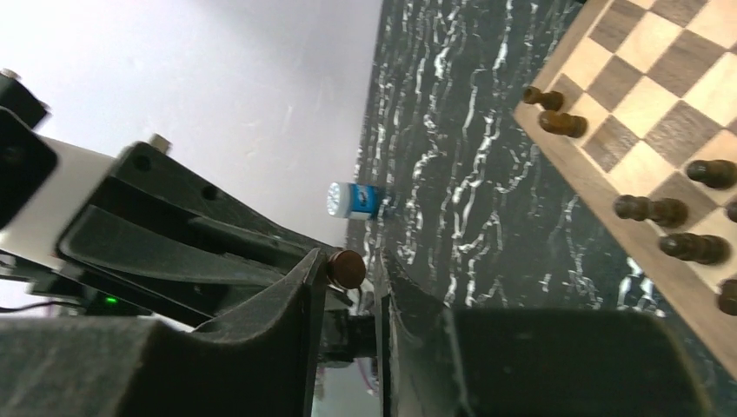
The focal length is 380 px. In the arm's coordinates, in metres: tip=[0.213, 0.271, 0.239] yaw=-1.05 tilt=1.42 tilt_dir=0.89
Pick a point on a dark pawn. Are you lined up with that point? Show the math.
Dark pawn: at (705, 249)
Going straight down, the gripper lands at: (658, 277)
Offset right in the picture ≈ 0.036 m
Offset up in the picture ≈ 0.008 m
Picture right, in the arm's axes = (cos(yaw), sin(yaw)) = (cos(-1.05), sin(-1.05)) = (0.498, -0.867)
Picture up, in the arm's axes = (-sin(yaw), cos(yaw)) = (0.867, 0.498)
Move = offset right · picture right + offset up · picture up = 0.036 · (0.498, -0.867) + 0.008 · (0.867, 0.498) = (0.025, -0.027) m
Goal = tip + move = (0.213, 0.271) + (0.025, -0.027) = (0.238, 0.244) m
Distance to move = √(0.025² + (-0.027)²) = 0.037 m
Lined up (within 0.02 m)? 0.037 ≥ 0.02, so no
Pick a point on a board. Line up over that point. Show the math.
Board: at (640, 67)
Going straight down, the gripper lands at: (658, 277)
Offset right in the picture ≈ 0.022 m (as if seen from straight overhead; perspective puts the point's pixel left of the landing spot)
Offset up in the picture ≈ 0.134 m
Picture right, in the arm's axes = (cos(yaw), sin(yaw)) = (cos(-1.05), sin(-1.05)) = (0.498, -0.867)
Picture up, in the arm's axes = (-sin(yaw), cos(yaw)) = (0.867, 0.498)
Move = offset right · picture right + offset up · picture up = 0.022 · (0.498, -0.867) + 0.134 · (0.867, 0.498) = (0.127, 0.048) m
Goal = tip + move = (0.213, 0.271) + (0.127, 0.048) = (0.340, 0.319) m
Distance to move = √(0.127² + 0.048²) = 0.136 m
Lined up before the move (within 0.02 m)? 0.136 ≥ 0.02, so no
